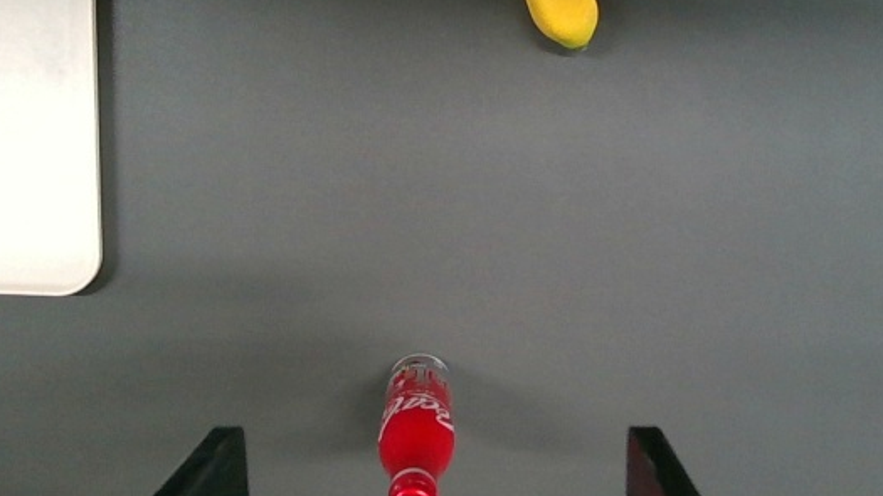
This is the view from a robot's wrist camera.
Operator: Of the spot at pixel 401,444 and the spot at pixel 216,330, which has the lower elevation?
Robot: The spot at pixel 216,330
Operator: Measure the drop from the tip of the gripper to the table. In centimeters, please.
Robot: Roughly 37.2 centimetres
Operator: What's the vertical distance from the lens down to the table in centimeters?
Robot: Roughly 51.9 centimetres
